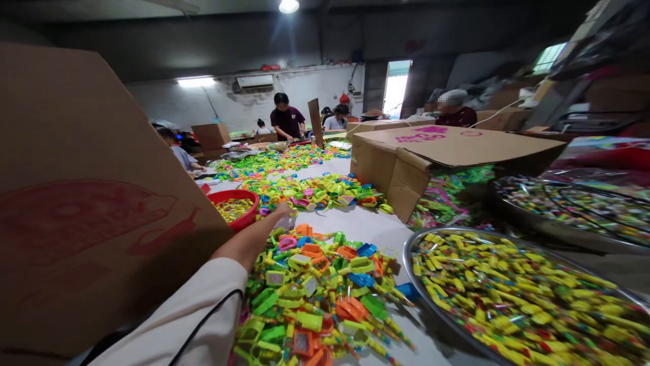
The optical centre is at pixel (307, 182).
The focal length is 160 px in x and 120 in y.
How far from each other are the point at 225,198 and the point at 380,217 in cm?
74.8

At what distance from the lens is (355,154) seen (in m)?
0.85

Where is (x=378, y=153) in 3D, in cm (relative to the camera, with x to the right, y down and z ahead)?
(30.5, -16.6, 68.2)

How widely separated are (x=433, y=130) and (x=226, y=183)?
1.36m

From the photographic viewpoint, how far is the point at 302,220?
68.7cm

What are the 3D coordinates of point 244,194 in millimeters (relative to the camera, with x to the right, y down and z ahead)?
(-319, 77, 803)

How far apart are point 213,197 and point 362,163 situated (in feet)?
2.62

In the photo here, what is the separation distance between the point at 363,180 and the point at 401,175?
29.8 cm

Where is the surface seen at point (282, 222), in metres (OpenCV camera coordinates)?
(-0.106, 0.226, 0.682)

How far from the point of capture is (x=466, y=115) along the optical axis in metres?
1.54

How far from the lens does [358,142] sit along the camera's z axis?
79.6 cm

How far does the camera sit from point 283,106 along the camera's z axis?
6.320 ft

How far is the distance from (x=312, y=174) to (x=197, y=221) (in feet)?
2.68

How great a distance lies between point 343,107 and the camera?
2326 millimetres

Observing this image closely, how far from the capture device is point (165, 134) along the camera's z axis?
1.18 metres

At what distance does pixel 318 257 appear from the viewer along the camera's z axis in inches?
15.51

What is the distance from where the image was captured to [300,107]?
4.67 m
